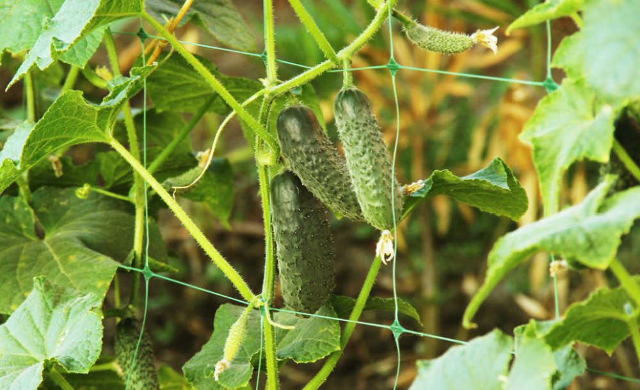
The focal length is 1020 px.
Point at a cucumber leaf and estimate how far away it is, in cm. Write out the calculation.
Location: (567, 135)
Edges: (545, 213), (586, 84)
Size in pixels = √((586 − 545)² + (213 − 84)²) = 135 px
True size ≈ 8.4 cm
Distance = focal length × true size / size in pixels = 1020 × 8.4 / 135 = 63.5 cm
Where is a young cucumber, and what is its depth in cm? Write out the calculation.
Location: (301, 244)
Edges: (287, 171), (313, 312)
Size in pixels = √((313 − 287)² + (312 − 171)²) = 143 px
True size ≈ 10.5 cm
Distance = focal length × true size / size in pixels = 1020 × 10.5 / 143 = 74.9 cm
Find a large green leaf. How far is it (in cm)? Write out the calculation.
Location: (286, 344)
Edges: (182, 366), (338, 325)
Size in pixels = √((338 − 182)² + (366 − 325)²) = 161 px
True size ≈ 12.3 cm
Distance = focal length × true size / size in pixels = 1020 × 12.3 / 161 = 77.9 cm
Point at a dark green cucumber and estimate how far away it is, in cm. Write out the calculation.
Location: (367, 158)
Edges: (346, 89), (387, 229)
Size in pixels = √((387 − 346)² + (229 − 89)²) = 146 px
True size ≈ 10.0 cm
Distance = focal length × true size / size in pixels = 1020 × 10.0 / 146 = 69.9 cm
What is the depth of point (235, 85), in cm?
89.9
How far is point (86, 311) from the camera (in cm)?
74.3
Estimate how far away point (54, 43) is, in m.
0.698
